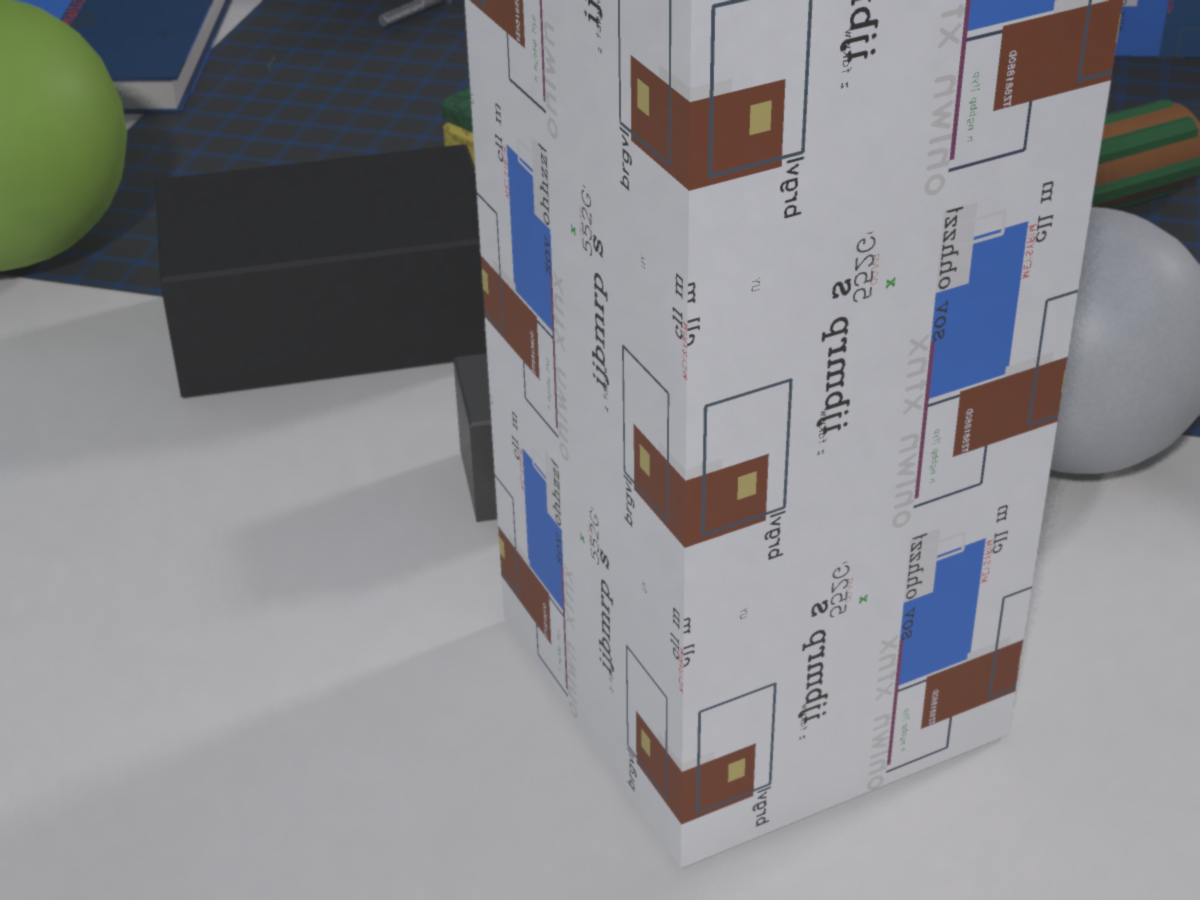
### how far away is pixel [18, 207] from the camera in this shot
Measure in mm. Just the number.
454

### Which is nearer in depth, the bolt at [408, 10] or the block at [321, 269]?
block

### Tell me the distance from the camera to pixel [1191, 321]. Measure in mm. Just the number.
376

### Give me the direct distance from the block at [321, 269] to the bolt at [408, 10]. Measure in mm. Just the number.
212

